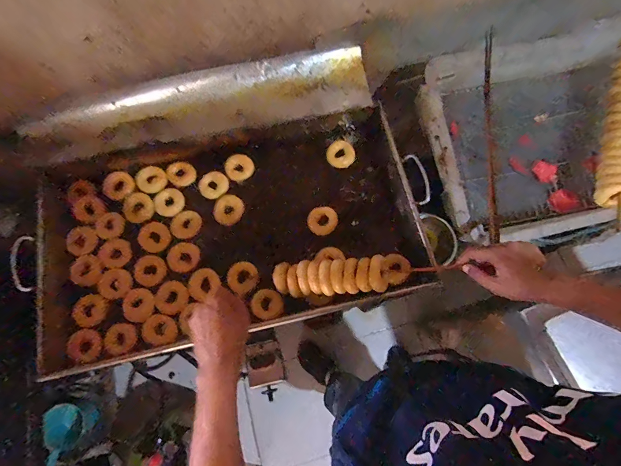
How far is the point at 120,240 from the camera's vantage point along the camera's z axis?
81.0 centimetres

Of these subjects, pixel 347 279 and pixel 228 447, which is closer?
pixel 228 447

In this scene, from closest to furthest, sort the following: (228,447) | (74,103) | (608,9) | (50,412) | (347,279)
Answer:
(228,447) < (347,279) < (74,103) < (608,9) < (50,412)

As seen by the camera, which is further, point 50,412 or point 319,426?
point 319,426

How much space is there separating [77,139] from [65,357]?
0.503 metres

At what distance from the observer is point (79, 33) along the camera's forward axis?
24.62 inches

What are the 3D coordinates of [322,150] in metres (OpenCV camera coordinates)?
(0.033, -0.223, 0.894)

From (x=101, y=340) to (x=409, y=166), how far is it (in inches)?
31.80

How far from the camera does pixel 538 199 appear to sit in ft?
2.871

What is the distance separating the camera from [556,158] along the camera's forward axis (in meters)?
0.914

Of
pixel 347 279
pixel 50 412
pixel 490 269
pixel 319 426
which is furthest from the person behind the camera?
pixel 319 426

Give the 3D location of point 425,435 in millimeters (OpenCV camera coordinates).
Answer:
(122, 215, 349)

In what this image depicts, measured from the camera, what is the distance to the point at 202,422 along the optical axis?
42.3cm

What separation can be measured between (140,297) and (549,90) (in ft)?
3.825

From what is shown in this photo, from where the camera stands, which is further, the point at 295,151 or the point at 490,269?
the point at 295,151

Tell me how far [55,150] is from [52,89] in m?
0.144

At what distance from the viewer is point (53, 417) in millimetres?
1141

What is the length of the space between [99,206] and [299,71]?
1.990 ft

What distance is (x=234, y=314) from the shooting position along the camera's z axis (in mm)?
758

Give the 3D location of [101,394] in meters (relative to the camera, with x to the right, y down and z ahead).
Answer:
(-0.813, 0.628, 1.283)

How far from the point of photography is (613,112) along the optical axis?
82.0 centimetres

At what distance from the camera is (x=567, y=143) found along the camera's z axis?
88.1 centimetres

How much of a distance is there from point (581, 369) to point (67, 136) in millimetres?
1343
